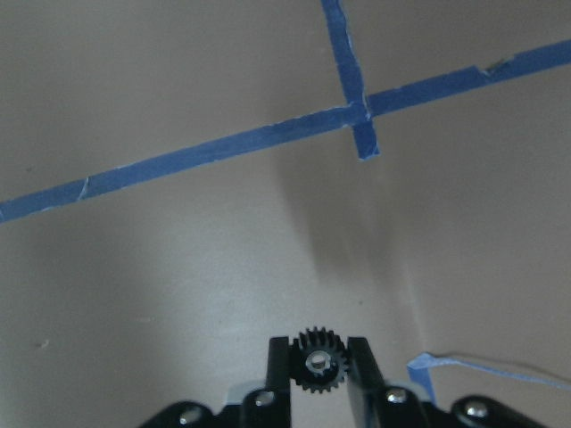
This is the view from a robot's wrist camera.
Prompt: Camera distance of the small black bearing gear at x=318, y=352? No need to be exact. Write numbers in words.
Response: fourteen centimetres

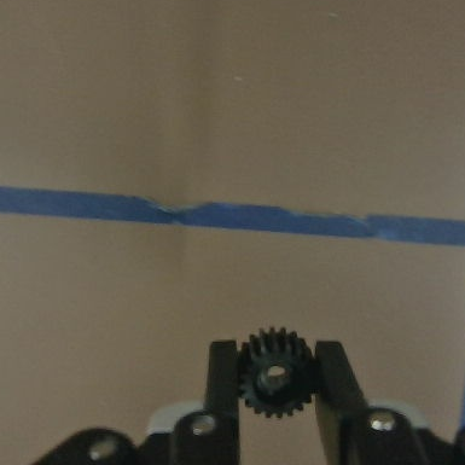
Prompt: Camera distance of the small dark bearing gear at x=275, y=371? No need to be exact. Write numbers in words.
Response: fifteen centimetres

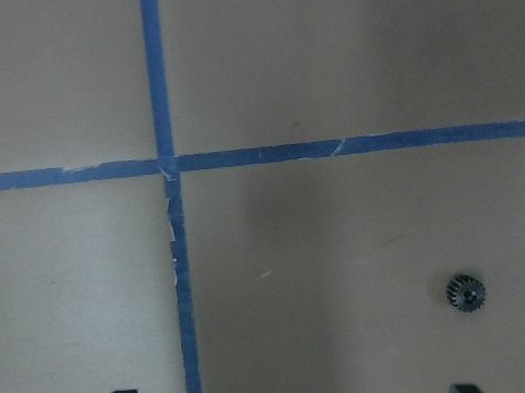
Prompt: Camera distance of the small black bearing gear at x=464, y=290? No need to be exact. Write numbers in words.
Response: thirty-two centimetres

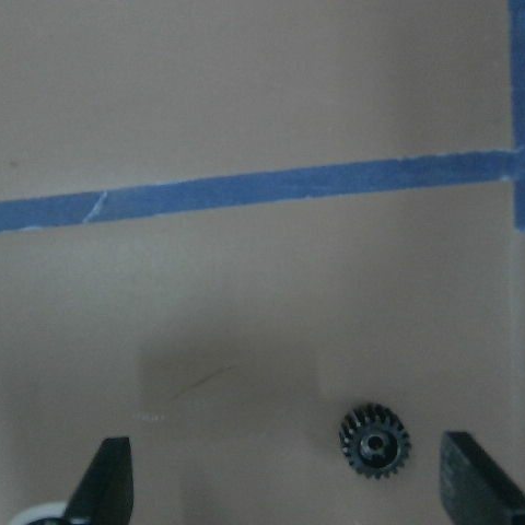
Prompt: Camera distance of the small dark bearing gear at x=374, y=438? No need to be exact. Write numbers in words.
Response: seventeen centimetres

